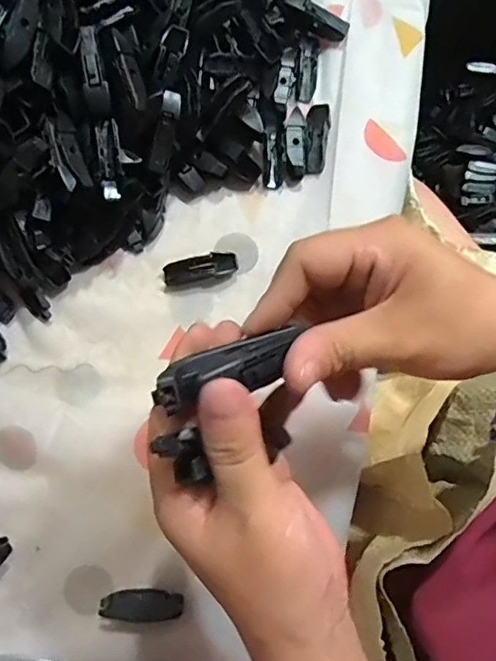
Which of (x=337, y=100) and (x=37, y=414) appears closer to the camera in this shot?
(x=37, y=414)

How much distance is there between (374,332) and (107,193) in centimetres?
21.9

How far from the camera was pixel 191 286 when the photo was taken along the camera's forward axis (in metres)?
0.381

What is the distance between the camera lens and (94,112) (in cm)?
33.6

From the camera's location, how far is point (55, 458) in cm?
34.7

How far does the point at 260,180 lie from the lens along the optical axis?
39.7cm

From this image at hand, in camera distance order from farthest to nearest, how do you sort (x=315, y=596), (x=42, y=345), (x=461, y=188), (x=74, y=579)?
(x=461, y=188), (x=42, y=345), (x=74, y=579), (x=315, y=596)

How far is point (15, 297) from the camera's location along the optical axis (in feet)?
1.227

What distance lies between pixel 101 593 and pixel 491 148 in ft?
2.571

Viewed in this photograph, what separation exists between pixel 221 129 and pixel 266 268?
10.4cm

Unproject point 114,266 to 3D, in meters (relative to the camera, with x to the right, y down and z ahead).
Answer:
(-0.099, -0.047, 0.386)

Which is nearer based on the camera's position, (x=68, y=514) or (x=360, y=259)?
(x=360, y=259)

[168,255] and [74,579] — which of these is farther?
[168,255]

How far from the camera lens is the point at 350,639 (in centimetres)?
21.4

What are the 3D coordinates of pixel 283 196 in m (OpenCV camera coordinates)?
(0.027, -0.101, 0.396)

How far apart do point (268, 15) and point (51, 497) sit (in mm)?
387

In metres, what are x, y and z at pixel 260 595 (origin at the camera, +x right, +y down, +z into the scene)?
(0.005, 0.095, 0.188)

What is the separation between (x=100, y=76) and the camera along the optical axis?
0.330 meters

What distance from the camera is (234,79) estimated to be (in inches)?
14.71

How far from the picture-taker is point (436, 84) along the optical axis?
85.7 centimetres

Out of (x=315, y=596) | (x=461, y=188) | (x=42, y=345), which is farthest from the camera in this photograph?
(x=461, y=188)
